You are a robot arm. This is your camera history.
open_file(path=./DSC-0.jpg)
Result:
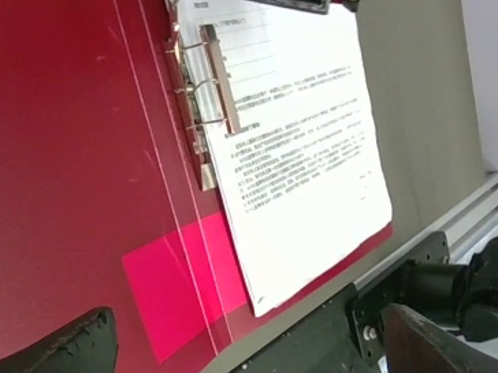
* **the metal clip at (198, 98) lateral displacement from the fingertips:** left 3.3 cm
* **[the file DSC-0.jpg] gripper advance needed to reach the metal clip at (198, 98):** 22.0 cm
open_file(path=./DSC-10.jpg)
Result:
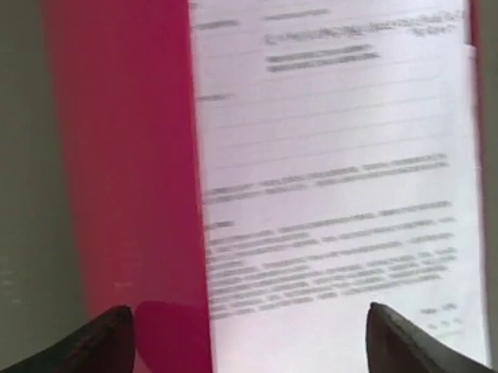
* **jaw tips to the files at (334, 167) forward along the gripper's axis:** 16.3 cm
